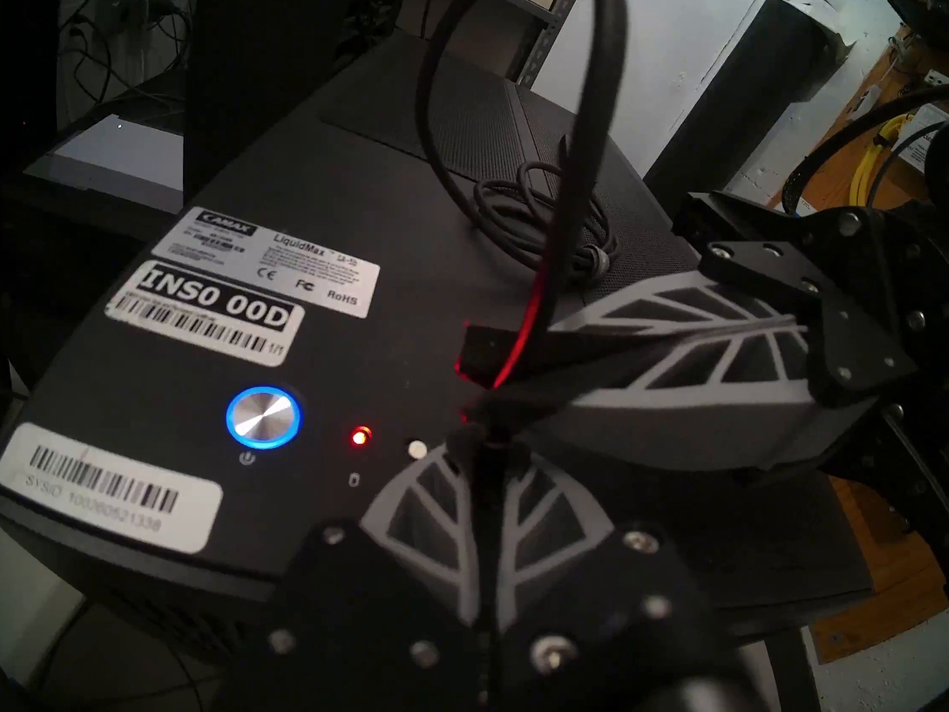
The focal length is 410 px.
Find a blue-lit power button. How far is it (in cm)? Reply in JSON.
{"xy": [263, 416], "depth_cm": 9.8}
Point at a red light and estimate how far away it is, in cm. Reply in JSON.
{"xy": [360, 436], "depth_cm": 10.7}
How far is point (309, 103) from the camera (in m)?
0.23
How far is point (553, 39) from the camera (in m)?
1.13
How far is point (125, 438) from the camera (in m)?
0.08
